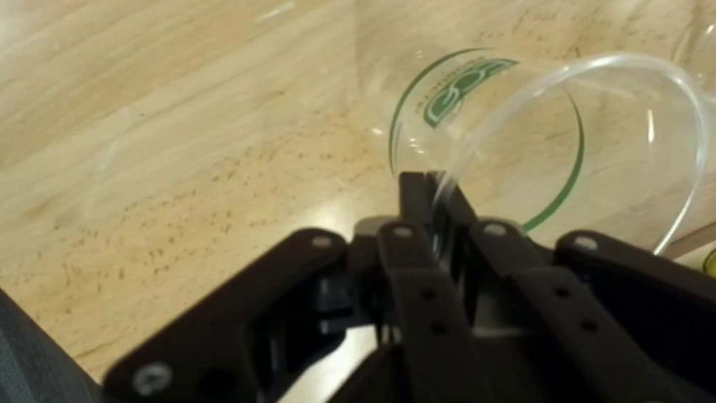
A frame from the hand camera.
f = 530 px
Query: From the viewpoint of this shot, is point (332, 313) under 30 cm away?
Result: Yes
Query: Now determine: point (282, 135) or point (358, 314), which is farther from the camera? Answer in a sentence.
Result: Of point (282, 135) and point (358, 314), the more distant from the viewpoint is point (282, 135).
Query: Please report the distance between the lens and point (53, 232). Measure in cm. Answer in a sentence.
Result: From the viewpoint of this photo, point (53, 232) is 26.7 cm away.
Query: What's the depth to point (83, 314)? Measure in cm. Answer in a sentence.
Result: In this image, the depth of point (83, 314) is roughly 28.7 cm.
Query: depth of point (238, 180)
Measure in cm. Answer in a sentence.
Result: The depth of point (238, 180) is 26.3 cm.
Query: How far away from the viewer does point (155, 189) sit? Measure in cm. Answer in a sentence.
Result: Relative to the camera, point (155, 189) sits at a depth of 26.2 cm.
